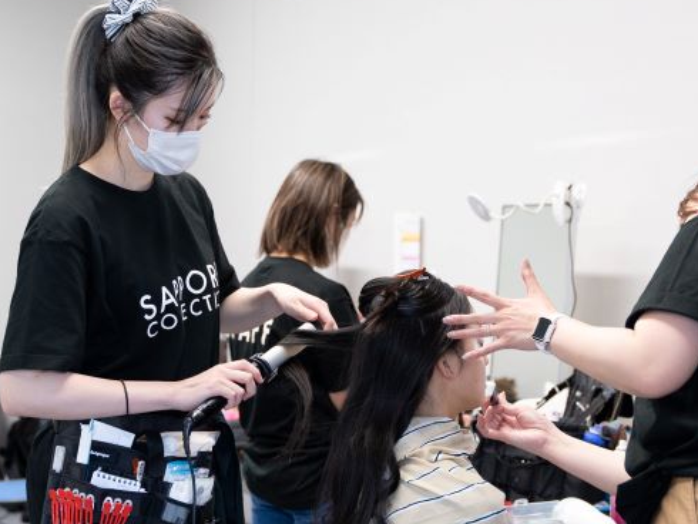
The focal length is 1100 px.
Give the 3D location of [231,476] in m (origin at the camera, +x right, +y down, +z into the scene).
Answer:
(-0.18, 0.33, 1.72)

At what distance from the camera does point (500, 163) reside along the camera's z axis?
345 cm

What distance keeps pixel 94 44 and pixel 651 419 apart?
97 centimetres

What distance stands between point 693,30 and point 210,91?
1575 millimetres

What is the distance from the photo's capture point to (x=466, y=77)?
3603 millimetres

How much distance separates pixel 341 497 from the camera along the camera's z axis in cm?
176

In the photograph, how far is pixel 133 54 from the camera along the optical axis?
5.26 ft

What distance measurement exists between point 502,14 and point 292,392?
156 cm

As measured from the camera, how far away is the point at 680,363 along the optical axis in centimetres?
142

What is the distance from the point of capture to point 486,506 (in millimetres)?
1743

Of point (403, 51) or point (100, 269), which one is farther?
point (403, 51)

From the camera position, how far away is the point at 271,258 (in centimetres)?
284

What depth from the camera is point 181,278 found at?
167 centimetres

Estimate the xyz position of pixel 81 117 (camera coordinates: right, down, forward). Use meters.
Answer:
(-0.40, -0.22, 1.65)

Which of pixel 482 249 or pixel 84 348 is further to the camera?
pixel 482 249

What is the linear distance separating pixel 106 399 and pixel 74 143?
0.40 m

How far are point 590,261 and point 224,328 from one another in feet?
4.81

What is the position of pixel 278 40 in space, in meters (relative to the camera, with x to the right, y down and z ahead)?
(-0.31, -0.97, 4.84)

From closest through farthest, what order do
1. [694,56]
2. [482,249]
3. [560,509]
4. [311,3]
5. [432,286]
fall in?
1. [432,286]
2. [560,509]
3. [694,56]
4. [482,249]
5. [311,3]

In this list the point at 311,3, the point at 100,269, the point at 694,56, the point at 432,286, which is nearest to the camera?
the point at 100,269

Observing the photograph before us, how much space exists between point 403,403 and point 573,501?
27.9 inches

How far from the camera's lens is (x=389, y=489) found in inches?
68.8

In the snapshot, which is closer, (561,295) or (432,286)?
(432,286)
